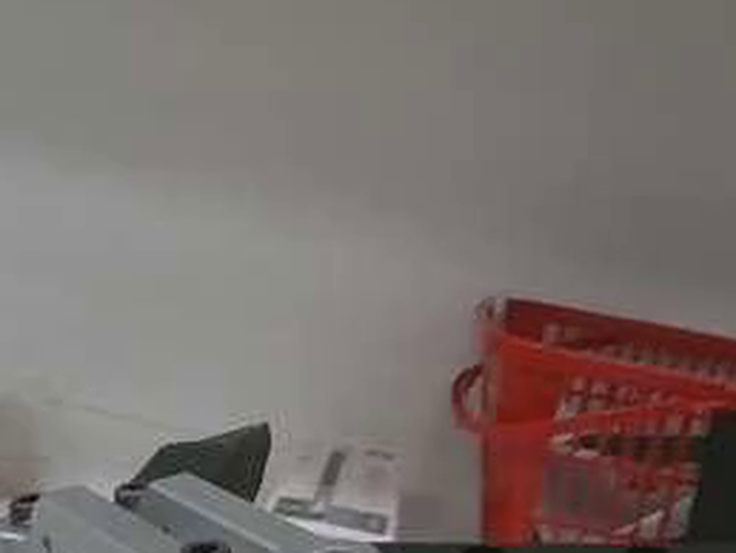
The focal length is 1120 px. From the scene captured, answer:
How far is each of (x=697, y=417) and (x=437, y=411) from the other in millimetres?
228

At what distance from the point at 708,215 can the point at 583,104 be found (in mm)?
96

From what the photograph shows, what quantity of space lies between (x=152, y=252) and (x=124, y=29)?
0.431 ft

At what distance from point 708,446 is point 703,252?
220 millimetres

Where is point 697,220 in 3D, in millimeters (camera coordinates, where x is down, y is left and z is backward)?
(-32, -189, -626)

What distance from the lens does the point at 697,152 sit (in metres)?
0.622

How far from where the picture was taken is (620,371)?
453 mm

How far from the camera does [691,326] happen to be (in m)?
0.631

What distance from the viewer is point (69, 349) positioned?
0.683 metres

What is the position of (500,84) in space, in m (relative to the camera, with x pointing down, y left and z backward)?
(-0.111, -0.077, -0.634)

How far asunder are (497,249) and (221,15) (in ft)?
0.691

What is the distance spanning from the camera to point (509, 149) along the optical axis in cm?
63.7

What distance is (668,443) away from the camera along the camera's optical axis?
45.6 centimetres

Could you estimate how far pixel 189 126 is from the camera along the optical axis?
0.662 meters

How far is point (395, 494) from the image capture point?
545 millimetres

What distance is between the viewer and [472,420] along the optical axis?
1.608 ft

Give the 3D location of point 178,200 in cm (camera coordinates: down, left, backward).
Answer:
(-4.5, 10.9, -66.7)

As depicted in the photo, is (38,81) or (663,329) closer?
(663,329)

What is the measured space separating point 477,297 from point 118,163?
0.224 meters
